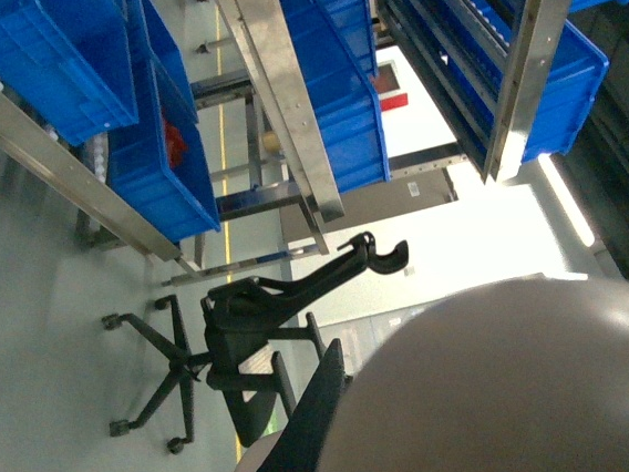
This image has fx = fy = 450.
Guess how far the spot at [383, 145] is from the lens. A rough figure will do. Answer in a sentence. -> The camera depth at the spot at [383, 145] is 121cm.
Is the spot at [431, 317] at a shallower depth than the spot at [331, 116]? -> yes
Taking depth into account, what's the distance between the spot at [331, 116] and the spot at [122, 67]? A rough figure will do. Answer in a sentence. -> As the crow flies, the spot at [331, 116] to the spot at [122, 67] is 55cm.
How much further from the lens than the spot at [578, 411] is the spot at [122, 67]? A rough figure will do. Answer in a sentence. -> Relative to the camera, the spot at [122, 67] is deeper than the spot at [578, 411] by 110cm.
